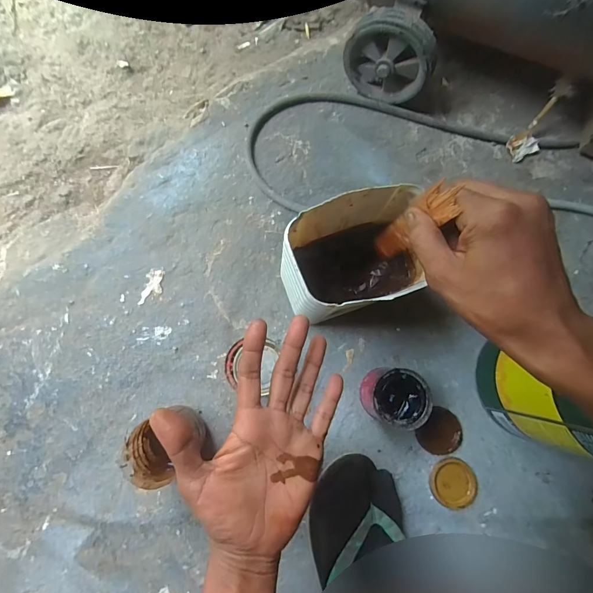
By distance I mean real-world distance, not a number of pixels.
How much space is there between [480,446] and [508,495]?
0.237ft

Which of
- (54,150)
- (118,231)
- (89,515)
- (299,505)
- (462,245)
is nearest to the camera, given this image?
(462,245)

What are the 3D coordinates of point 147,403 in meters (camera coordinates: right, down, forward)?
(-0.211, 0.151, 0.474)

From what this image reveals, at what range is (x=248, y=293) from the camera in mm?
512

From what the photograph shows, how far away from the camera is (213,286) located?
51.0 centimetres

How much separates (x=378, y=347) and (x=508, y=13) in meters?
0.457

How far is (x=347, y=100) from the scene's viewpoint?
57.8cm

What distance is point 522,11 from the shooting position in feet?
1.337

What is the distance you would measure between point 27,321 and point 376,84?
2.150ft

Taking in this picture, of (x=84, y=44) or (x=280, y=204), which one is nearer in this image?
(x=280, y=204)

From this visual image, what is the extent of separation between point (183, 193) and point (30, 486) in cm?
46.9

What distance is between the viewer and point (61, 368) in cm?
48.1

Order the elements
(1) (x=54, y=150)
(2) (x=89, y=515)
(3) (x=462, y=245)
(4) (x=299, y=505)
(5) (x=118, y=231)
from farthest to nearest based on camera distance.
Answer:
(1) (x=54, y=150) > (5) (x=118, y=231) > (2) (x=89, y=515) > (4) (x=299, y=505) > (3) (x=462, y=245)

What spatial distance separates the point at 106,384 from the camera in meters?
0.478

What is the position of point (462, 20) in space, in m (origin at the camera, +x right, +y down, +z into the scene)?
(0.220, -0.369, 0.445)

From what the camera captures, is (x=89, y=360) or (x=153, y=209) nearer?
(x=89, y=360)

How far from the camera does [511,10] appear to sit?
0.409 metres

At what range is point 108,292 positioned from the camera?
1.660ft

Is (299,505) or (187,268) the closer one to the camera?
(299,505)

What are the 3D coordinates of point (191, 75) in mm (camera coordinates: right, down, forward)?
(-218, -456, 678)

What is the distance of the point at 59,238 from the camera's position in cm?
55.1

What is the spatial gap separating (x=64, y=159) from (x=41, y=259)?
25.3cm

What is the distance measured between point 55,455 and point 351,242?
51.8 cm
